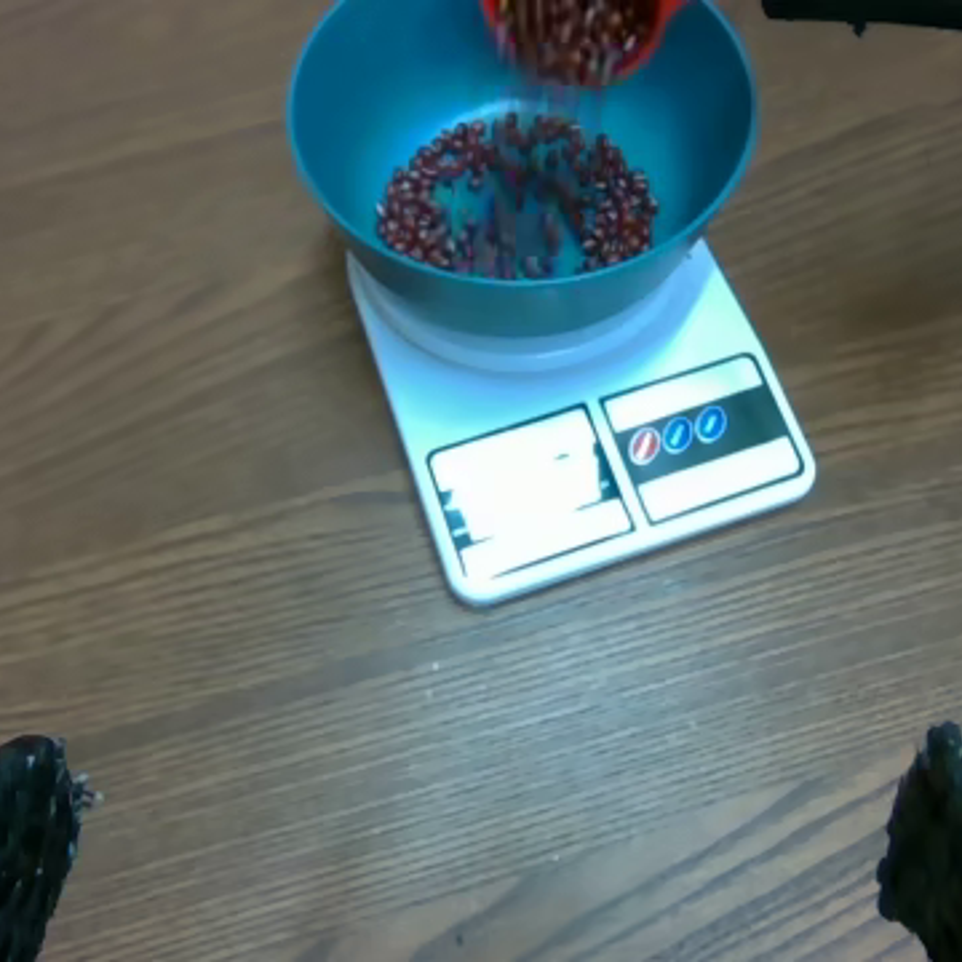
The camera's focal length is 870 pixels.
The horizontal offset in the image from the tool tip to the scale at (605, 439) is 0.043 m to the right.
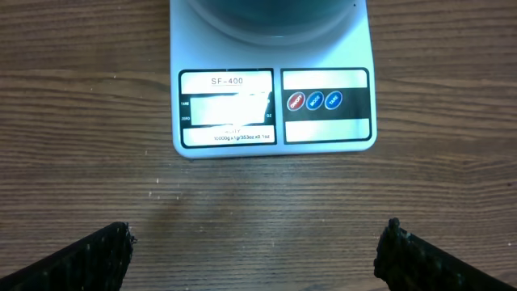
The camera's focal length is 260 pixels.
The horizontal offset in the image from the tool tip to the scale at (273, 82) is 0.011 m to the right.
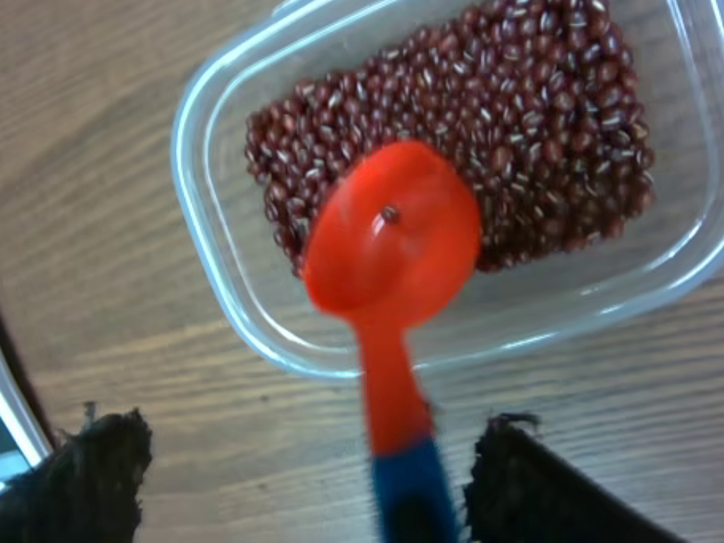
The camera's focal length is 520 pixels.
The horizontal offset in the image from the tool tip to the orange scoop is 0.022 m to the right.
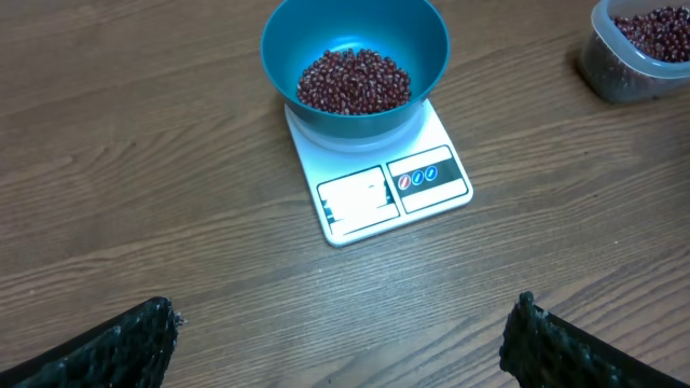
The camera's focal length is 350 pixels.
The horizontal offset in the image from the tool tip to the scale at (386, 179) is 0.040 m to the right.
